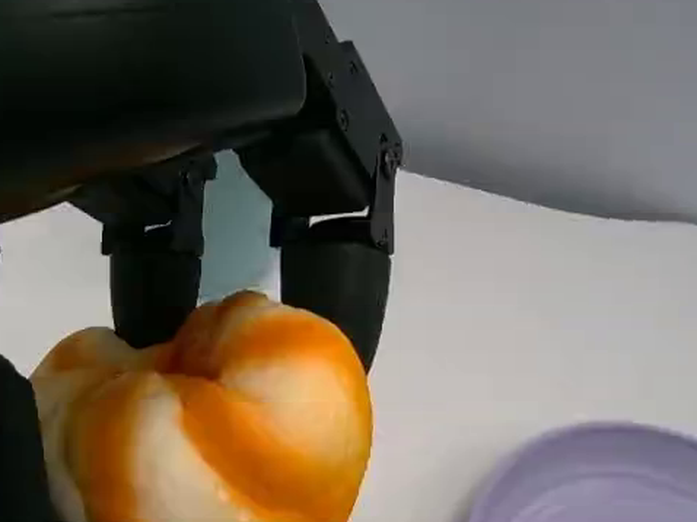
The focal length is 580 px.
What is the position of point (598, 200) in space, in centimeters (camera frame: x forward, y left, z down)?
(48.7, -20.6, -5.0)

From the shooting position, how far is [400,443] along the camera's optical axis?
10.30 inches

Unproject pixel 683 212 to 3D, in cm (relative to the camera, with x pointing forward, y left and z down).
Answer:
(48.0, -27.1, -4.0)

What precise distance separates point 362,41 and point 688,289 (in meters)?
0.294

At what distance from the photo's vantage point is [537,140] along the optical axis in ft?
1.518

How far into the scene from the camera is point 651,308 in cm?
38.4

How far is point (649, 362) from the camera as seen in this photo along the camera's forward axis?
0.343 meters

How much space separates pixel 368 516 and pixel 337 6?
350mm

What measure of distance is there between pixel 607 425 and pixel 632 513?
0.126ft

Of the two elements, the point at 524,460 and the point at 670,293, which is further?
the point at 670,293

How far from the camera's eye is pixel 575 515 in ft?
0.818

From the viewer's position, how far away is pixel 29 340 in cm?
26.5

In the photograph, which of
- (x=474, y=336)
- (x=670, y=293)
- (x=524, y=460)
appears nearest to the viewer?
(x=524, y=460)

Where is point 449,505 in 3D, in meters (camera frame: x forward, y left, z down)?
(0.245, -0.043, 0.104)

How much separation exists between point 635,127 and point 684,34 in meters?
0.072

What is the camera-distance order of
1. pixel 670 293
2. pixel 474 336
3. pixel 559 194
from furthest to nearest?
pixel 559 194 > pixel 670 293 > pixel 474 336

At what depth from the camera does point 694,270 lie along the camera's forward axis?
1.413ft

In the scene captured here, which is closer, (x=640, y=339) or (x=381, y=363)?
(x=381, y=363)

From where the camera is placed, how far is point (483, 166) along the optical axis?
0.485m

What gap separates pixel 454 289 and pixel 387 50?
0.202m

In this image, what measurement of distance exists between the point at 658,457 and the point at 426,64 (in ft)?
1.004

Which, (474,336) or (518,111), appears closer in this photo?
(474,336)

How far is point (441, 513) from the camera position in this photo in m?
0.242
